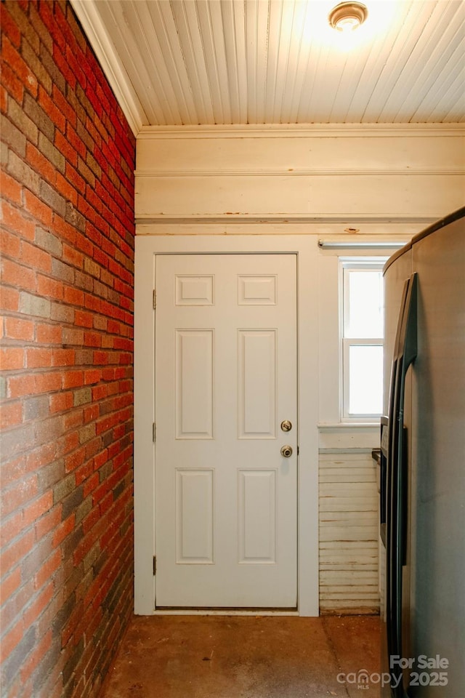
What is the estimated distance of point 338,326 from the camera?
88.2 inches

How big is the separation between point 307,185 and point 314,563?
203 cm

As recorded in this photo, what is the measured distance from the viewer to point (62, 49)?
1.31 meters

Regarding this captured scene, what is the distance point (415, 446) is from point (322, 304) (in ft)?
4.51

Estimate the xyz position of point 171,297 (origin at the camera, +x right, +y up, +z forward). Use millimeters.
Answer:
(-337, 281, 2236)

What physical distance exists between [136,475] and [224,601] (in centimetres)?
83

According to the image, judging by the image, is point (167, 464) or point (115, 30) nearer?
point (115, 30)

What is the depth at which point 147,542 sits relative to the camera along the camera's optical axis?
2188 mm

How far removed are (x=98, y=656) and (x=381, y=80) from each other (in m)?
2.73

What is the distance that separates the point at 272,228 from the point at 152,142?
80cm

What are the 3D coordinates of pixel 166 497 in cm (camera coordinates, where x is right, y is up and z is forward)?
(-36, -81, 222)

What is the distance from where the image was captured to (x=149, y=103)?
2.02 meters

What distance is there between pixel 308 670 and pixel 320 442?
3.33 ft

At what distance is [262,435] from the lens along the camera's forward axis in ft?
7.29

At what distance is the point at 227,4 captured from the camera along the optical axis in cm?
143

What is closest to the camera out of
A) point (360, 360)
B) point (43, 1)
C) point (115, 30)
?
point (43, 1)

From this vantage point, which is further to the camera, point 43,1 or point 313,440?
point 313,440

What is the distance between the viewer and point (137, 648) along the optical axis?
1.91 m

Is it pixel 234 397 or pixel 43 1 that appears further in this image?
pixel 234 397

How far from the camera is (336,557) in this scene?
2211 mm

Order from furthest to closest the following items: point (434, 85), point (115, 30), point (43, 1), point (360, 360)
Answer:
point (360, 360), point (434, 85), point (115, 30), point (43, 1)

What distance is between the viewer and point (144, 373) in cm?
221

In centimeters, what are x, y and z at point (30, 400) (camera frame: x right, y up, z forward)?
(-55, -14, 111)
